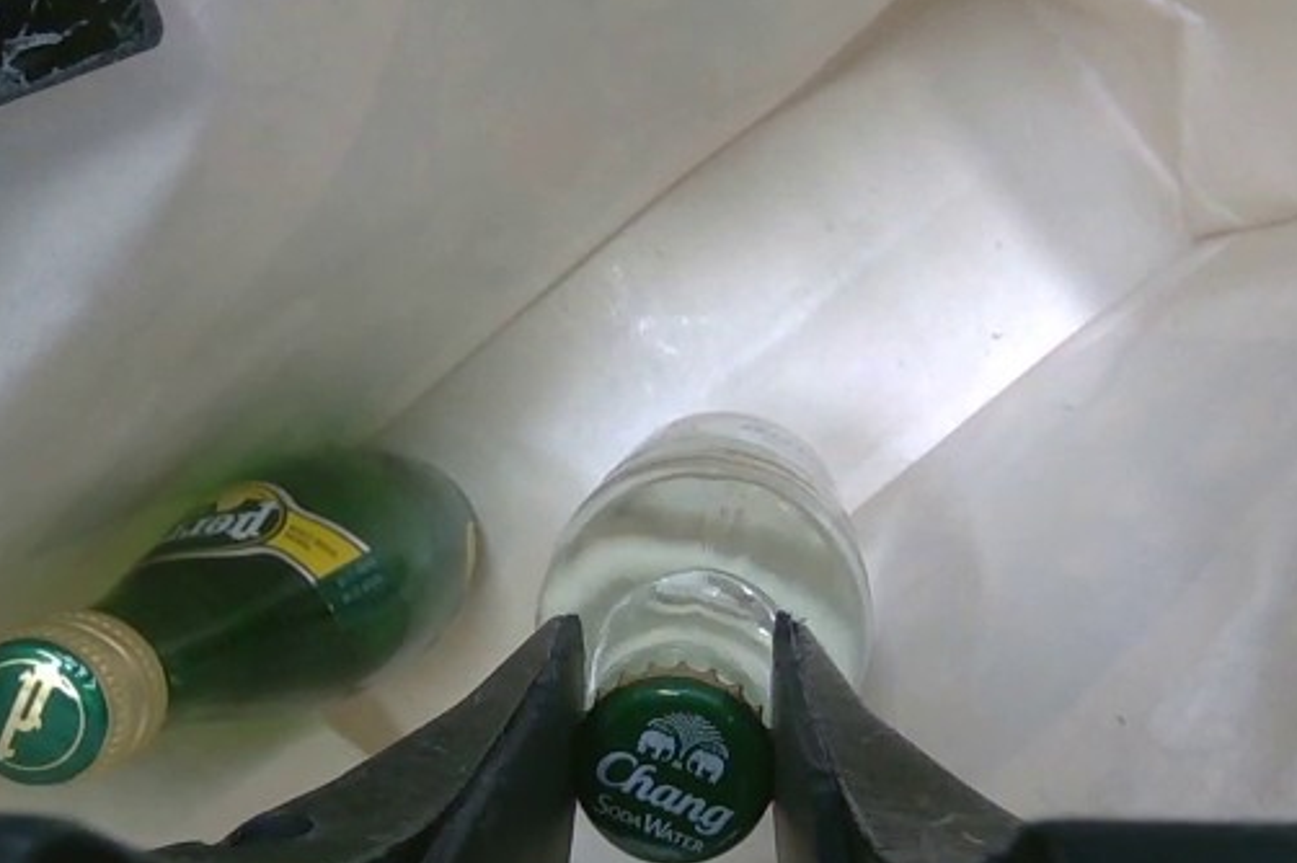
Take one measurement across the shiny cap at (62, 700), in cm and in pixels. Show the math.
Actual size ≈ 2.4 cm
Endpoints: (28, 631), (95, 765)
Size in the image = √((95 - 28)² + (765 - 631)²) = 150 px
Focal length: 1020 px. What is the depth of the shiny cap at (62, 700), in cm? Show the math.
Distance from the camera = focal length × actual size / size in the image = 1020 × 2.4 / 150 = 16.3 cm
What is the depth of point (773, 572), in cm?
17.7
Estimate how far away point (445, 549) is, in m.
0.300
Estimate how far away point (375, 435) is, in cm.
33.3
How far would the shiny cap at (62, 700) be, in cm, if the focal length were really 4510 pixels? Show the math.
Distance from the camera = focal length × actual size / size in the image = 4510 × 2.4 / 150 = 72.2 cm
